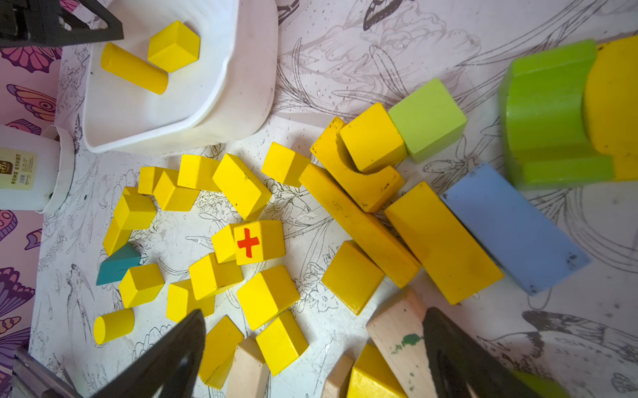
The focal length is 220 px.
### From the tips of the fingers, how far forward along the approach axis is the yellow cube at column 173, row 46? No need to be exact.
~0.23 metres

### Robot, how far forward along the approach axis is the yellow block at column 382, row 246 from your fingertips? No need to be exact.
~0.04 metres

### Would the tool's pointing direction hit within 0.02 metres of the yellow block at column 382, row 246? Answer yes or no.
no

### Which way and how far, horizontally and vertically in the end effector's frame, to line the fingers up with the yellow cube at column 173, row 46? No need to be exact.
left 0.16 metres, up 0.12 metres

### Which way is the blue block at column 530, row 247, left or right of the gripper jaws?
right

